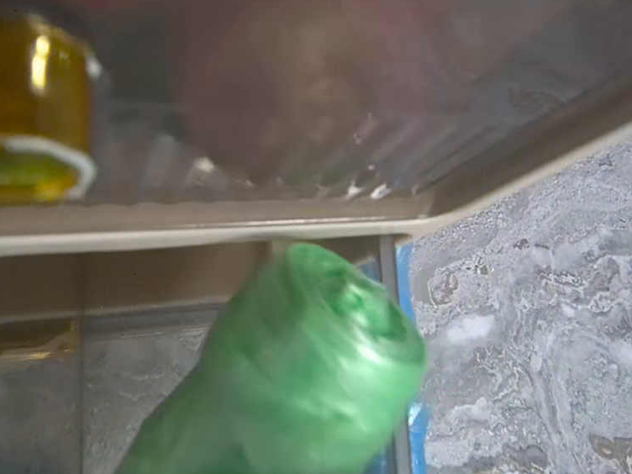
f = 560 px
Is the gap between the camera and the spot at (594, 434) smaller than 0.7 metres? yes
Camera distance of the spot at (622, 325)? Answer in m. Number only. 0.355
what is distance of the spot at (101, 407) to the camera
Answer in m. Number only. 0.228
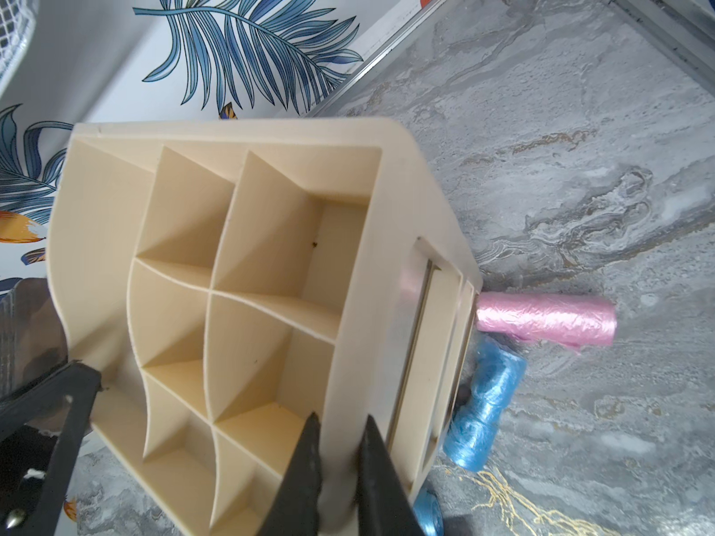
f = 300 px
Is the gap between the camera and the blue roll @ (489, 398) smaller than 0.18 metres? no
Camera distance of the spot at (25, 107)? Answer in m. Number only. 0.322
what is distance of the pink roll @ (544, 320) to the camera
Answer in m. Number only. 0.269
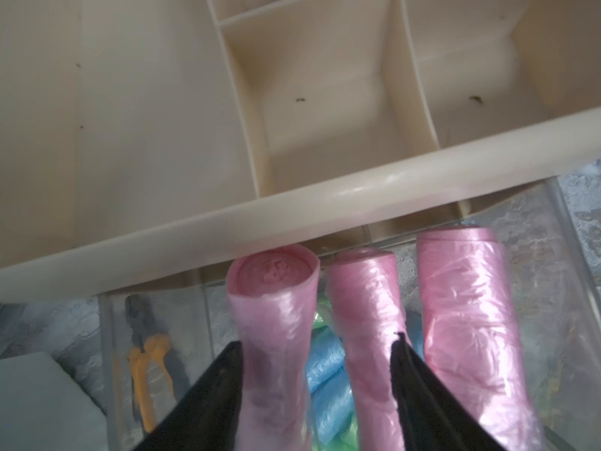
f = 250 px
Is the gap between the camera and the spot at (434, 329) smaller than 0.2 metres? yes
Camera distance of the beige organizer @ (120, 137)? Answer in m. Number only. 0.112
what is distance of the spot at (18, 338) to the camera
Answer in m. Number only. 0.374
